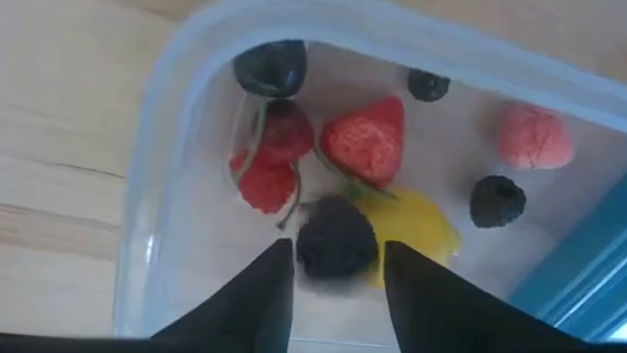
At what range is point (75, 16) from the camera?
12.7 centimetres

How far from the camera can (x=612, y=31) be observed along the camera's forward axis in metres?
0.16

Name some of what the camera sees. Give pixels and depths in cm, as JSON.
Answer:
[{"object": "yellow lemon", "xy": [416, 224], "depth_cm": 15.7}, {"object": "dark berry", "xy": [336, 240], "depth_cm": 10.4}]

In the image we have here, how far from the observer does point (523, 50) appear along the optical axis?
0.512ft

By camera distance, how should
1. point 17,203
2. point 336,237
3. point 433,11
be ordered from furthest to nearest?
point 17,203 → point 433,11 → point 336,237

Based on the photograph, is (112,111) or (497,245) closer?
(112,111)

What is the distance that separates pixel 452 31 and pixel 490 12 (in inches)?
0.66

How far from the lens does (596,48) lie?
16.0 centimetres

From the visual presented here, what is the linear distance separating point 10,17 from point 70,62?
20 millimetres

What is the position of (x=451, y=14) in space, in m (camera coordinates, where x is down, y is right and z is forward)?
(-0.059, 0.051, 0.144)

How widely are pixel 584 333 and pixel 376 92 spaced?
22.4cm

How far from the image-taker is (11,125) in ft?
0.47

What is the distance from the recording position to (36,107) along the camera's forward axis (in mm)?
141

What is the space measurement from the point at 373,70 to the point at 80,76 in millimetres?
108

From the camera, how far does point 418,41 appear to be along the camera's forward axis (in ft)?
0.45

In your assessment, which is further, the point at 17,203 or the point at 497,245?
the point at 497,245

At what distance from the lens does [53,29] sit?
12.8cm

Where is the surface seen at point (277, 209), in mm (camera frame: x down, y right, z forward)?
(13, -15, 156)
